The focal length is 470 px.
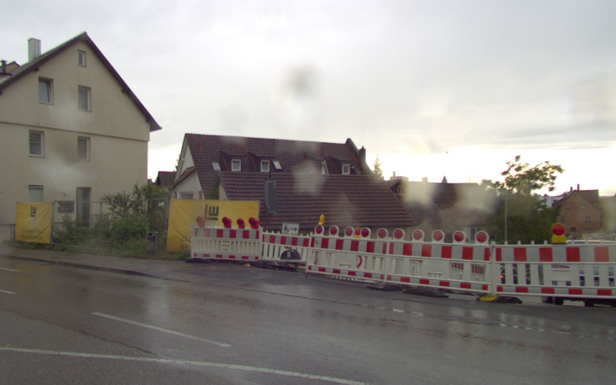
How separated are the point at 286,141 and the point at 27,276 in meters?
30.9

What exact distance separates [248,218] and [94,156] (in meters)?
16.4

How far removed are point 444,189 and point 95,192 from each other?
43493 mm

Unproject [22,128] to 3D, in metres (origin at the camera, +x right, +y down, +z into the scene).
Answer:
(-14.95, -3.30, 23.04)

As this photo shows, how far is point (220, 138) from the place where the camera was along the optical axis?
43421mm

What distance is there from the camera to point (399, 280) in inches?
398

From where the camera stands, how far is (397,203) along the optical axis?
29294 mm

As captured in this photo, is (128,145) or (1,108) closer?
(1,108)

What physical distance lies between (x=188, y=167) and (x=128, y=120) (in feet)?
45.0

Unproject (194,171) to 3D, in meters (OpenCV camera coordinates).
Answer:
(-10.05, -1.83, 40.47)

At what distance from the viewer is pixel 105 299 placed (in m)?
26.6

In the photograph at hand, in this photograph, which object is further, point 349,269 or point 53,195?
point 53,195

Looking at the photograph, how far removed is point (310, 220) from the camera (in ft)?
82.2

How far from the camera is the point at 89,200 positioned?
26265 millimetres

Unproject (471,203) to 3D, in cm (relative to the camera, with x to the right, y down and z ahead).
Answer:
(1738, 119, 5295)

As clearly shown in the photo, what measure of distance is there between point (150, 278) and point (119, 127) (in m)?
19.1

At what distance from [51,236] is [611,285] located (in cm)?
1895

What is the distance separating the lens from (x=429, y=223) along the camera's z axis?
50570mm

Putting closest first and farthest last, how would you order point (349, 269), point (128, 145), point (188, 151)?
point (349, 269) → point (128, 145) → point (188, 151)

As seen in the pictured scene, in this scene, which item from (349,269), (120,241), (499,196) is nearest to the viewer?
(349,269)

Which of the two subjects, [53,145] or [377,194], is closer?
[53,145]

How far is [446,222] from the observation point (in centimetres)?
5186

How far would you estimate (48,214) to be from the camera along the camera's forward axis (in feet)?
62.4
